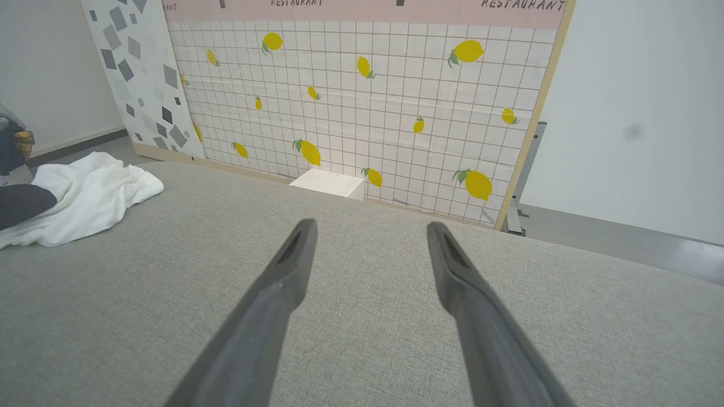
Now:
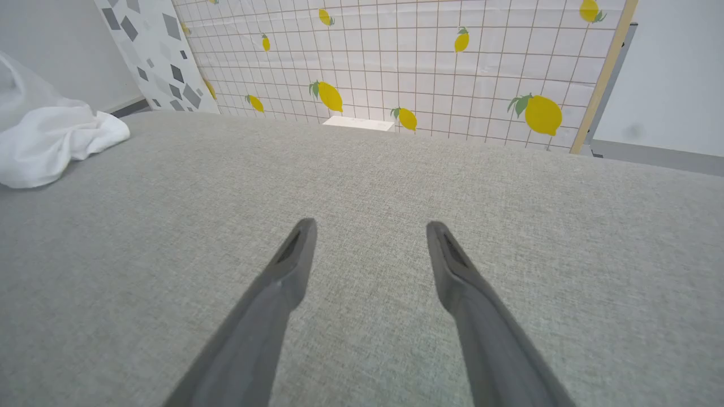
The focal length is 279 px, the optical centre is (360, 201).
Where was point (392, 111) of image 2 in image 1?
[363, 170]
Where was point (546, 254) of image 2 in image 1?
hidden
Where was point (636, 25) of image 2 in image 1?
[545, 124]
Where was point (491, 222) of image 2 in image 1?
[420, 270]
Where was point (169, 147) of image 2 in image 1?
[202, 203]
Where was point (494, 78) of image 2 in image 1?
[442, 155]
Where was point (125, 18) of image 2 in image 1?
[124, 61]
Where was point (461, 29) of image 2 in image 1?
[418, 117]
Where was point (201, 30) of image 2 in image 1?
[199, 84]
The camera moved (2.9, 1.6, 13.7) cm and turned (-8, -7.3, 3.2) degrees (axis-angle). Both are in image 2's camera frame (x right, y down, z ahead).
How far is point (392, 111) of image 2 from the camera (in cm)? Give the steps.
Same point in image 1: (363, 170)
Lens distortion: small
Without the rotation = (363, 170) rotated by (8, 7.3, -3.2) degrees = (396, 128)
Shift in y = 128 - 111 = 17 px
Pixels from centre = 128 - 201 = -73 px
Depth = (focal length × move down - pixels from centre × move ahead) / shift = (279 × 1.6 - (-73) × 13.7) / 17 = (446.4 - (-1000.1)) / 17 = 1446.5 / 17 = 85.1 cm
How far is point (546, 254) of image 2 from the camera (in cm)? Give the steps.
Same point in image 1: hidden, so can't triangulate
Depth by eye ≈ 15.1 cm
